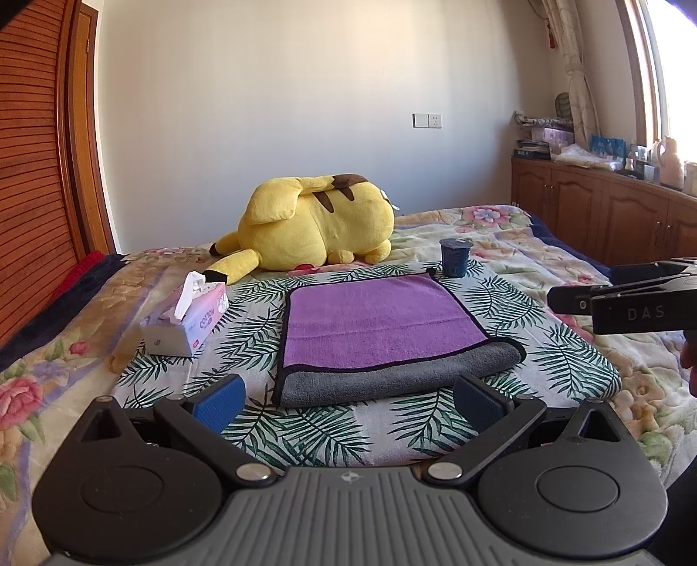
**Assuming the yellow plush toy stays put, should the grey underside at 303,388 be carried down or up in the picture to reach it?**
up

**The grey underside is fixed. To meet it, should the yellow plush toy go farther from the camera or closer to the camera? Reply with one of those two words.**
closer

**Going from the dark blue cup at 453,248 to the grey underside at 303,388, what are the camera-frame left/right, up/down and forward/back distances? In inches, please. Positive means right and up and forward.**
(-9.8, -7.7, -10.4)

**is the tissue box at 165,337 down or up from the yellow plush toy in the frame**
down

